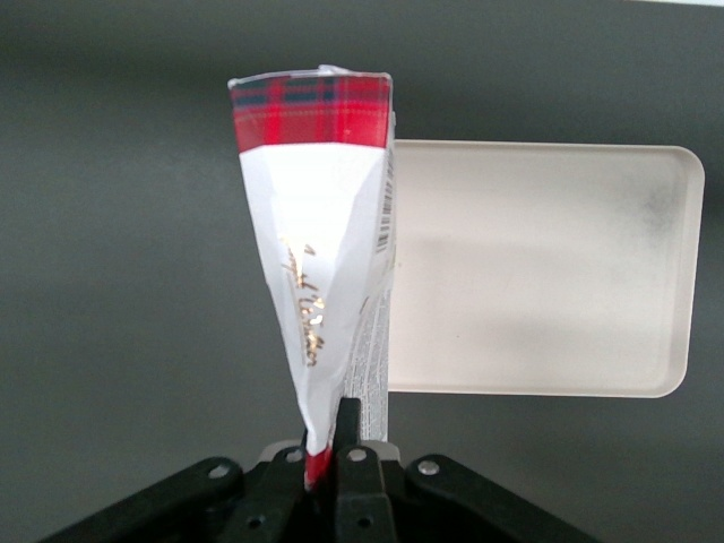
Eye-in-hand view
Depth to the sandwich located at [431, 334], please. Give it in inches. Not in this picture.
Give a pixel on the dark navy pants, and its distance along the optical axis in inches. Not in view.
How far apart, point to point, are the tray located at [543, 266] and the point at [300, 112], in inches? 16.3 inches.
Point to any box, then give the depth in inches. [322, 250], 4.3 inches
